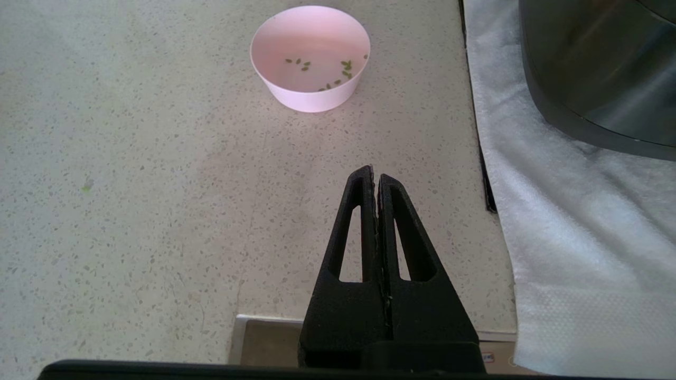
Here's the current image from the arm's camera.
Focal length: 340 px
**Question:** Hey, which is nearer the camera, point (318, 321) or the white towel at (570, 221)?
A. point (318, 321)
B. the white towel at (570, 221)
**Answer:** A

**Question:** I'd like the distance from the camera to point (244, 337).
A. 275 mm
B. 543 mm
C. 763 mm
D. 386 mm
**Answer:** A

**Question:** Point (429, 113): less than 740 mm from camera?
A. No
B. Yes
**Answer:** B

